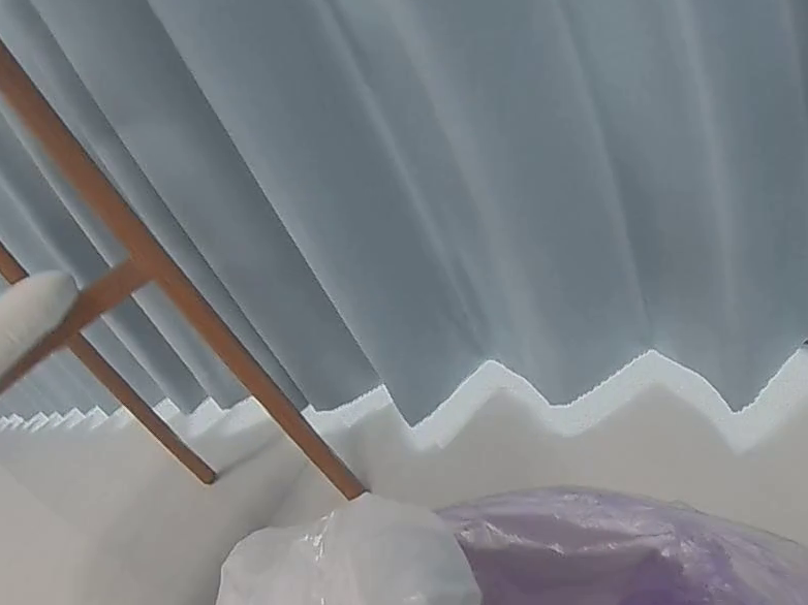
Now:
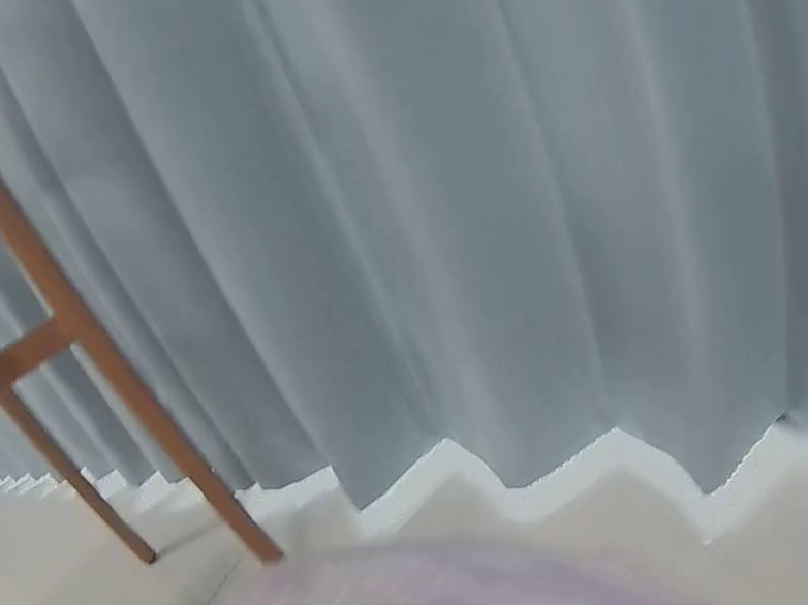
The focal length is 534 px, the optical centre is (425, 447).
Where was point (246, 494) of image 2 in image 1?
[305, 413]
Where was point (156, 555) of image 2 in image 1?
[216, 476]
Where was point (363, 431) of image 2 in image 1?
[415, 352]
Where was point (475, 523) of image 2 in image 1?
[521, 437]
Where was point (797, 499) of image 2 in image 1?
out of view
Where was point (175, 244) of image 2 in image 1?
[230, 182]
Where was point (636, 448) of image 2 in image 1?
[671, 367]
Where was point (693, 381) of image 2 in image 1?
[726, 307]
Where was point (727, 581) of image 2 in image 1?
[753, 491]
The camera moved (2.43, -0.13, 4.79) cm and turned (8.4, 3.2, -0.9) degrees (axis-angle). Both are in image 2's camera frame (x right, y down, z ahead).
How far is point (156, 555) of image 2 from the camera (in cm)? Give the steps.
Match in image 1: (216, 476)
Lens distortion: too large to triangulate
Depth by eye: about 77.2 cm
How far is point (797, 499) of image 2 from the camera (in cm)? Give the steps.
Match in image 1: out of view, so can't triangulate
Depth by eye: about 43.0 cm
